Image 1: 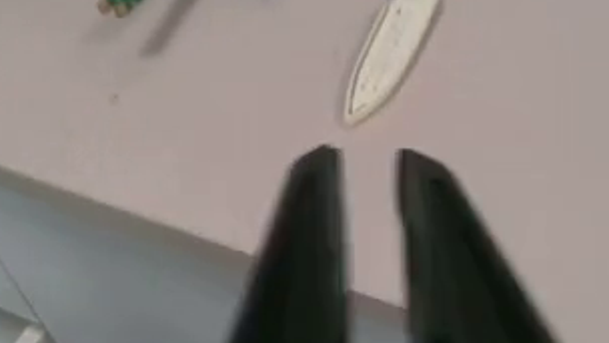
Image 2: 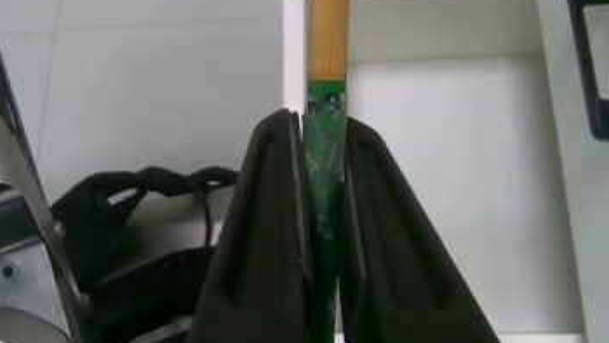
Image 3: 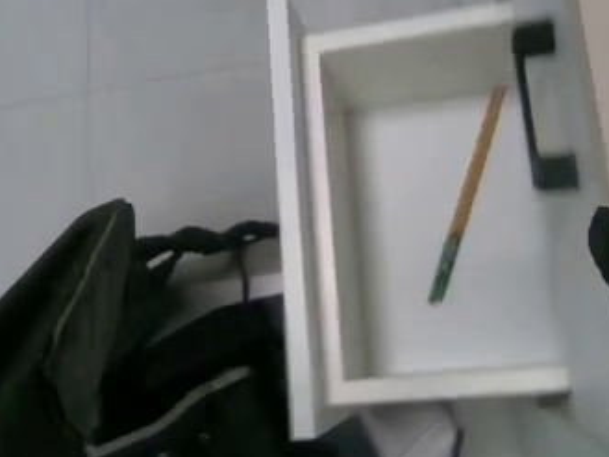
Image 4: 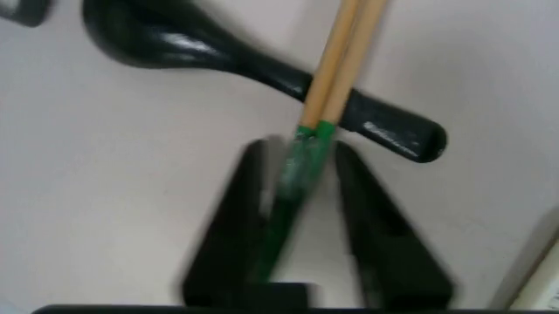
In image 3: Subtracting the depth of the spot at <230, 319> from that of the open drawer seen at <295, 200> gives -0.344 meters.
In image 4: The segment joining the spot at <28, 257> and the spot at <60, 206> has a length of 0.040 meters.
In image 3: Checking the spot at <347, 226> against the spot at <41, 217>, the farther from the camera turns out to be the spot at <41, 217>.
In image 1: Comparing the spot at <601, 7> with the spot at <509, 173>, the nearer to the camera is the spot at <509, 173>.
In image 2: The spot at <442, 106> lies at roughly 0.598 meters from the camera.
